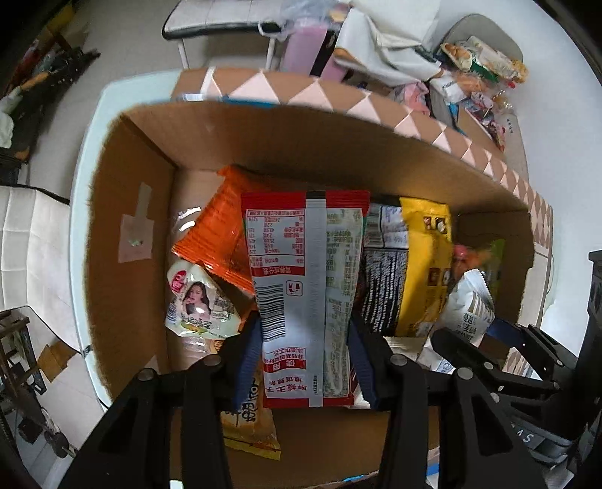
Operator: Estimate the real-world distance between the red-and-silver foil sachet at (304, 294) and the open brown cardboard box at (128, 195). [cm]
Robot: about 11.8 centimeters
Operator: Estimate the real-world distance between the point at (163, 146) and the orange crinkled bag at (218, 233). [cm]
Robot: about 7.2 centimeters
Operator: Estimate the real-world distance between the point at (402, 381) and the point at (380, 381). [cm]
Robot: about 0.8 centimeters
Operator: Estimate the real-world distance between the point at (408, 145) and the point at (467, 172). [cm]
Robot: about 5.1 centimeters
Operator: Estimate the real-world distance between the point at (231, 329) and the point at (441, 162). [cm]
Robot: about 18.8 centimeters
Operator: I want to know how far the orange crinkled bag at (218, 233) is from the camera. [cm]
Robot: about 14.6 centimeters
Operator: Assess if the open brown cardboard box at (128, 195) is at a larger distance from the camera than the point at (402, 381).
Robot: yes
